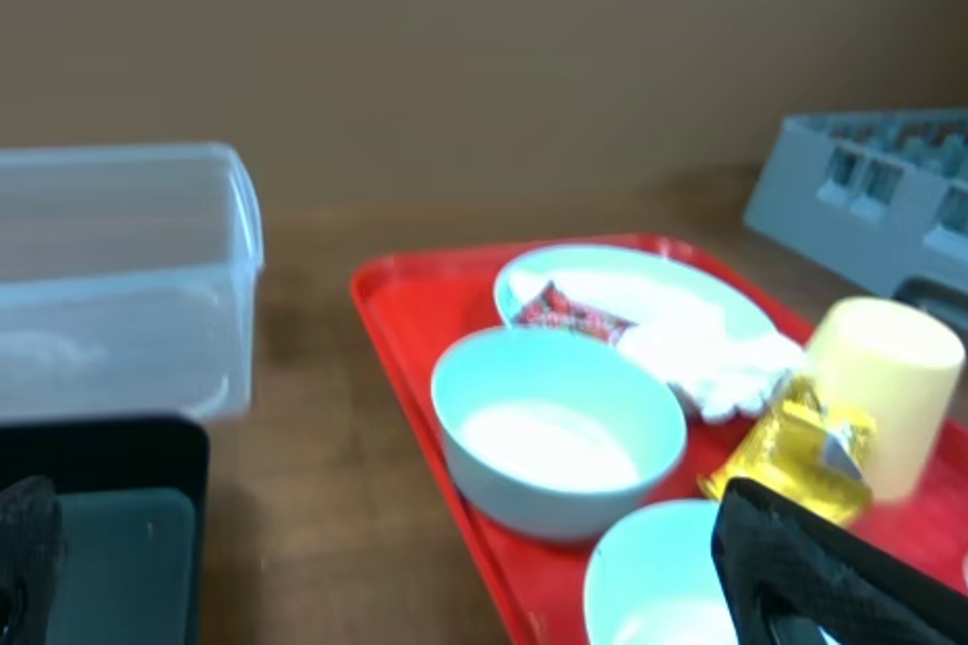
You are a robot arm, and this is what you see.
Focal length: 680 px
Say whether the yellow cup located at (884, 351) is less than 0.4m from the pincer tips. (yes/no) Yes.
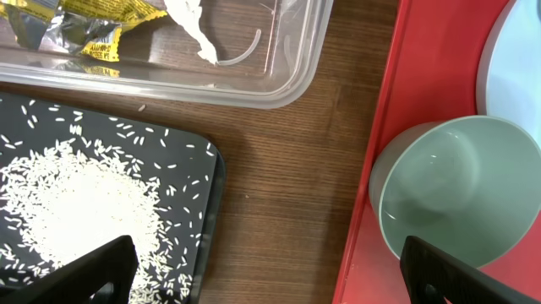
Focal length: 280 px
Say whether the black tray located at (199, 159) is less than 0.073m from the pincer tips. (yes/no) No.
